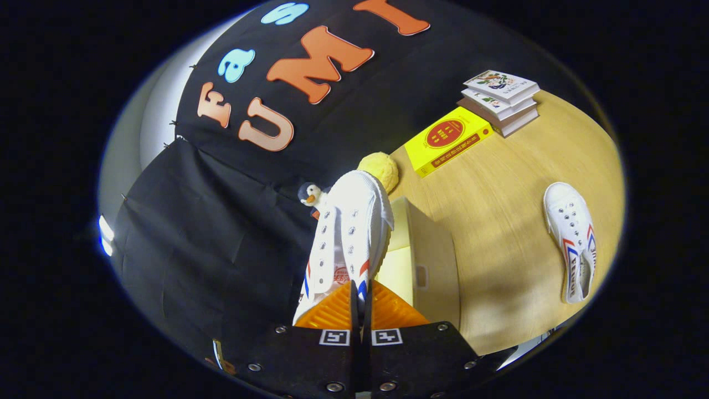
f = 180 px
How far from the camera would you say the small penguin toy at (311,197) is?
70.8cm.
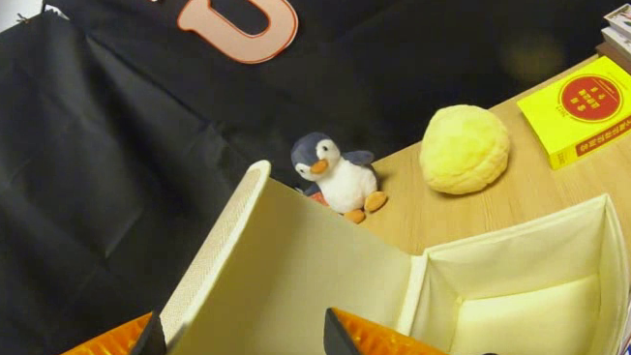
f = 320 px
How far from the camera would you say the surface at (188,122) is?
100.4cm.
